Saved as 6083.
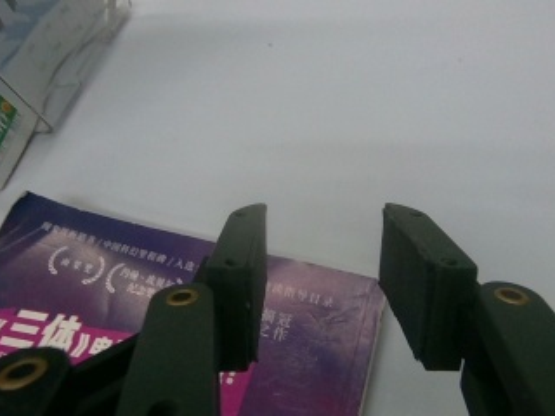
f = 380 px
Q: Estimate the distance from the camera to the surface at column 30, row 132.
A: 25.6 cm
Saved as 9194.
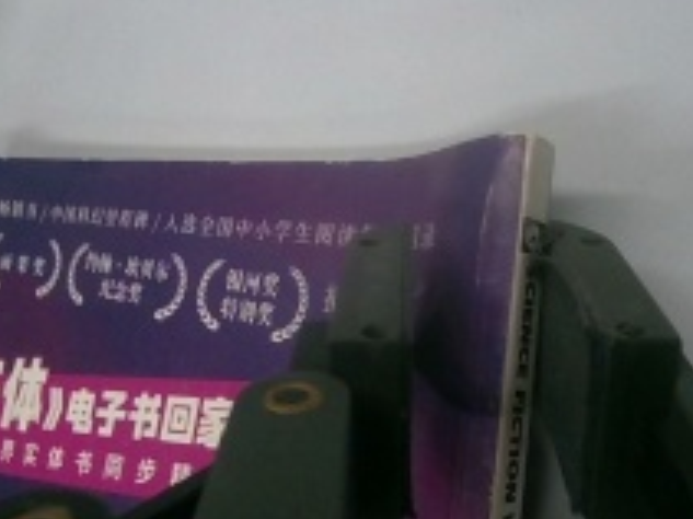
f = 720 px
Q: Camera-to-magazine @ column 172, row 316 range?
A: 14.6 cm
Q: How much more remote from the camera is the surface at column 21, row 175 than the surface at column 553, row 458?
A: 8.9 cm
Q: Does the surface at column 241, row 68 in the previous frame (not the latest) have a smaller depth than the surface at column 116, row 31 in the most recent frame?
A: no
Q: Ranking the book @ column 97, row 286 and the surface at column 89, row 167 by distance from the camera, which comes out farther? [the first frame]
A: the surface at column 89, row 167
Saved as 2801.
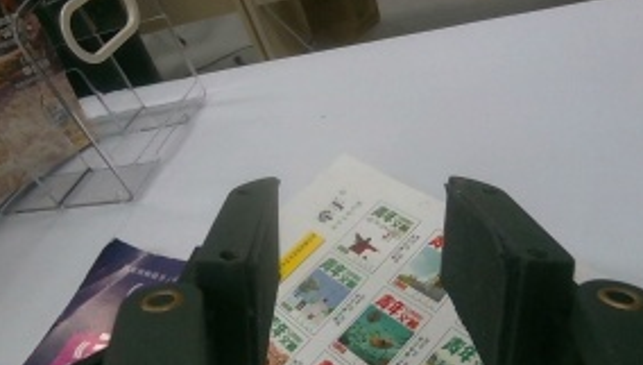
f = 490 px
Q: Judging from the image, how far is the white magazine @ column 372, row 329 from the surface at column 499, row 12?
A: 188.6 cm
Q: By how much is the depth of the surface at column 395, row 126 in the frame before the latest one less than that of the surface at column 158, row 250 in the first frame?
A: 4.1 cm
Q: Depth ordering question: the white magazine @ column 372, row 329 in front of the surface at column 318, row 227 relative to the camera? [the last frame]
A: yes
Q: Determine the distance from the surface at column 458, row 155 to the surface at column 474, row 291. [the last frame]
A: 21.4 cm
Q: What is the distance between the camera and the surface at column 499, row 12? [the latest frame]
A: 182.8 cm
